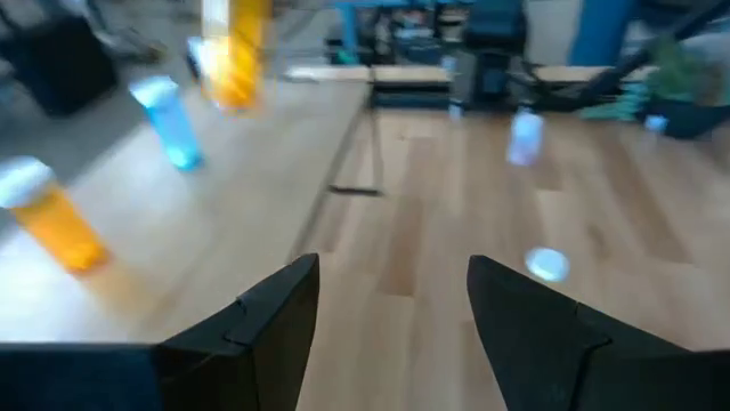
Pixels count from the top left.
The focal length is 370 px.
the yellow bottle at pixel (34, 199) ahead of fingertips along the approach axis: 71 mm
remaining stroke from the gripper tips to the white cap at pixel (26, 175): 76 mm
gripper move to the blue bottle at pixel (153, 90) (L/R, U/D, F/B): 158 mm left, 46 mm up, 167 mm forward
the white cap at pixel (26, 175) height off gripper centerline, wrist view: 10 mm up
